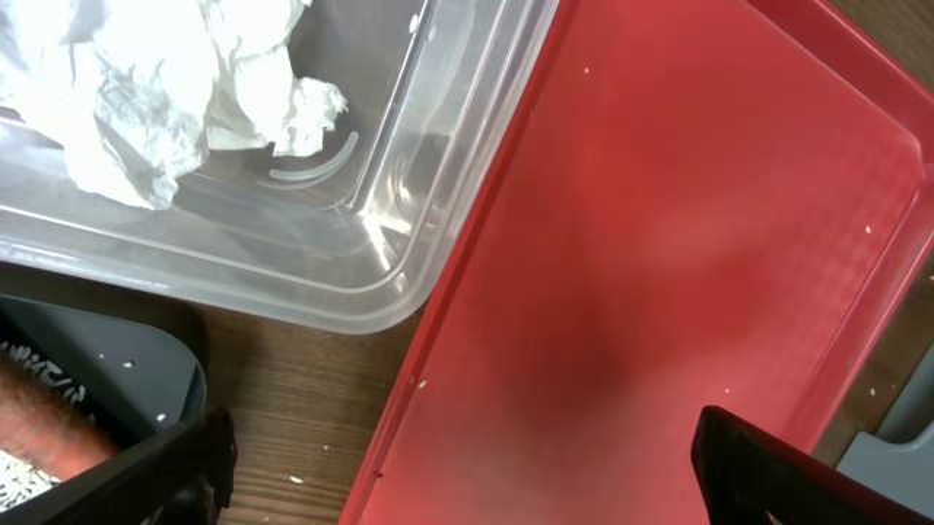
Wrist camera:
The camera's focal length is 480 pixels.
Question: What's the approach distance from the fingertips to the rough orange-brown carrot stick?
[A] 5.1 inches [B] 2.5 inches
Answer: B

Question: Tell me how to nudge the arm so it's aiming right at the rough orange-brown carrot stick.
[A] right 6.4 inches and up 2.7 inches [B] left 6.4 inches and up 2.7 inches [C] left 6.4 inches and down 2.7 inches [D] right 6.4 inches and down 2.7 inches
Answer: C

